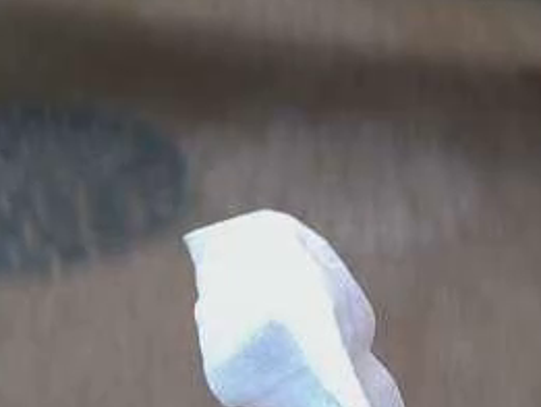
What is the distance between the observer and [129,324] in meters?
0.64

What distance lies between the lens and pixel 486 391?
0.60m

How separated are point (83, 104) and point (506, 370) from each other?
2.000 ft

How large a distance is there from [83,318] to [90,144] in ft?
1.04

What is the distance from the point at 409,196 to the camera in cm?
87.0

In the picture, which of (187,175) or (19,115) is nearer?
(187,175)

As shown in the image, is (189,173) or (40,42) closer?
(189,173)

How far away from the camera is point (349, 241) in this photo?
2.549 ft

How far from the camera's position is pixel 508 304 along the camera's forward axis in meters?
0.71

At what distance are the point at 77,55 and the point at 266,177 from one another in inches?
16.30

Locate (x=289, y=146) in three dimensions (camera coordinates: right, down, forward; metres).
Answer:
(0.023, -0.065, 0.955)

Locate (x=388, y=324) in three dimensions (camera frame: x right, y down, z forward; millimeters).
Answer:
(98, 101, 662)

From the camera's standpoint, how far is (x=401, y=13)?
1.52 meters

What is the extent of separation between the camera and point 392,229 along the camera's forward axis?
806 millimetres

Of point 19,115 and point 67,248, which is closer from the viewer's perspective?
point 67,248

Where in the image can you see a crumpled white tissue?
(276,322)

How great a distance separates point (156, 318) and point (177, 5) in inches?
34.12

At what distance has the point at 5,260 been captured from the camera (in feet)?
2.30
